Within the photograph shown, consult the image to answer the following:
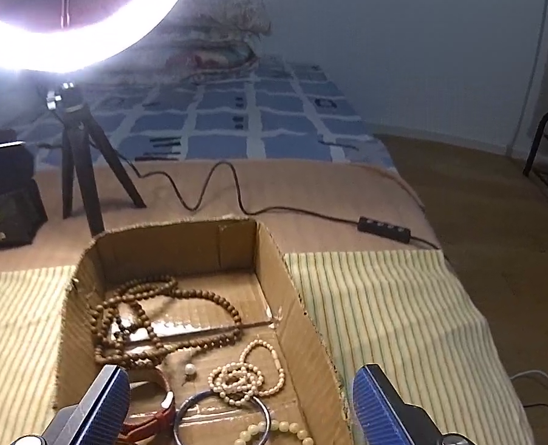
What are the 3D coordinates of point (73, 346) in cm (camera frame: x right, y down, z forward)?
(-14.8, 9.0, 23.8)

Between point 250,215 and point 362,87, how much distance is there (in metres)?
1.387

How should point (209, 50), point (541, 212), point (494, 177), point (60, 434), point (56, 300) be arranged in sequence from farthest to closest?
1. point (494, 177)
2. point (541, 212)
3. point (209, 50)
4. point (56, 300)
5. point (60, 434)

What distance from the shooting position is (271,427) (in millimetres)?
238

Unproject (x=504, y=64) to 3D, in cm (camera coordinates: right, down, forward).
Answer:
(117.3, -83.8, 151.5)

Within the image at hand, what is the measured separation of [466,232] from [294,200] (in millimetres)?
867

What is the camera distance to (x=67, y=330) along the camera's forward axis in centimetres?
23.9

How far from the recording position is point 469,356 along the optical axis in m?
0.313

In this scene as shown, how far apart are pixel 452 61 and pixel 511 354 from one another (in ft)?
4.560

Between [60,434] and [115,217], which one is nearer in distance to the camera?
[60,434]

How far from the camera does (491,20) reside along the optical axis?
4.572 feet

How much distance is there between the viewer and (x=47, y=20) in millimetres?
284

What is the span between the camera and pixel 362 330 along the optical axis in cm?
32.8

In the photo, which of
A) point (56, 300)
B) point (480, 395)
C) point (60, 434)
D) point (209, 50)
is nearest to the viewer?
point (60, 434)

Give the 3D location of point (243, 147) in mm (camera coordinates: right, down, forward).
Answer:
(-55, -140, 689)

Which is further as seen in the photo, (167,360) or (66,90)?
(66,90)

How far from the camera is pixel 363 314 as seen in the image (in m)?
0.346

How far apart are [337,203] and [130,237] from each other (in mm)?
295

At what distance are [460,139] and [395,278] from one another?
1697 mm

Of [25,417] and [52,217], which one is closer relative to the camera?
[25,417]

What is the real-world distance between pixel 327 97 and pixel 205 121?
42.1cm

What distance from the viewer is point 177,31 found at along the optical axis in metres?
0.997

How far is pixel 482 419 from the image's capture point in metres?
0.256
